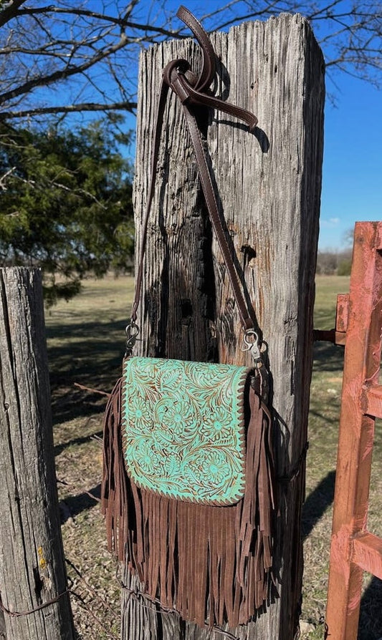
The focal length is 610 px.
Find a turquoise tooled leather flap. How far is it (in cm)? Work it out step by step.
Pixel: (185, 428)
Endpoints: (157, 358), (216, 504)
Apparent size = √((216 − 157)² + (504 − 358)²) = 157 px
Actual size ≈ 24.8 cm
Distance from the camera = focal length × actual size / apparent size = 610 × 24.8 / 157 = 96.4 cm
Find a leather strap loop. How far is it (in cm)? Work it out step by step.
Pixel: (188, 101)
Endpoints: (183, 6), (246, 330)
Apparent size = √((246 − 183)² + (330 − 6)²) = 330 px
Actual size ≈ 51.2 cm
Distance from the camera = focal length × actual size / apparent size = 610 × 51.2 / 330 = 94.6 cm
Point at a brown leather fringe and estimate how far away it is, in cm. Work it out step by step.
Pixel: (194, 533)
Endpoints: (106, 411), (256, 608)
Apparent size = √((256 − 106)² + (608 − 411)²) = 248 px
Actual size ≈ 40.3 cm
Distance from the camera = focal length × actual size / apparent size = 610 × 40.3 / 248 = 99.1 cm
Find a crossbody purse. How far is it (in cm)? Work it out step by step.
Pixel: (192, 436)
Endpoints: (188, 11), (201, 625)
Apparent size = √((201 − 188)² + (625 − 11)²) = 614 px
Actual size ≈ 97.6 cm
Distance from the camera = focal length × actual size / apparent size = 610 × 97.6 / 614 = 97.0 cm
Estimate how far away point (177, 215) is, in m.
1.033
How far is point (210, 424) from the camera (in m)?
0.944
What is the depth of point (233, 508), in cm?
95.7
